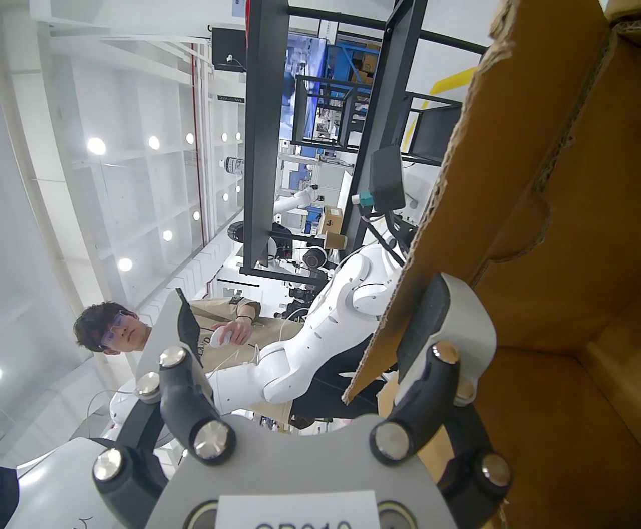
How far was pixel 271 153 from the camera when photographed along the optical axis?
0.807m

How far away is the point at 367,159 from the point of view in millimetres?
769

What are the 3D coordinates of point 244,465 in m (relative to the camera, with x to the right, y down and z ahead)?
(-0.017, 0.050, 0.062)

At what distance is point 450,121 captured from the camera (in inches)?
55.18

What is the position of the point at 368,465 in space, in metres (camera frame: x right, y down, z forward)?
(0.015, 0.050, 0.061)

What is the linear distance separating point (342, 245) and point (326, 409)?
0.572 metres

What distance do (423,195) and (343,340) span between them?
5.309ft

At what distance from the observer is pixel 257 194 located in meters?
0.708

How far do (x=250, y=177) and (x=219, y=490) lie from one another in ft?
2.225

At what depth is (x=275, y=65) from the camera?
0.691 meters

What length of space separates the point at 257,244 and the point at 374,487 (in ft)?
2.590

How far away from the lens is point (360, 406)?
33.06 inches

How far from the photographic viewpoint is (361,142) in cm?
82.6

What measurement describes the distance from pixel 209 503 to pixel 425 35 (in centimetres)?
106.0

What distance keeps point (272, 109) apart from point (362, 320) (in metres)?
0.709

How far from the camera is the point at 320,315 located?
16.79 inches

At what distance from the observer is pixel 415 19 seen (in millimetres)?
450

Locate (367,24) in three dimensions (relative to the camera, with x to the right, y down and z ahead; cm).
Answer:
(17.5, -74.2, 67.3)
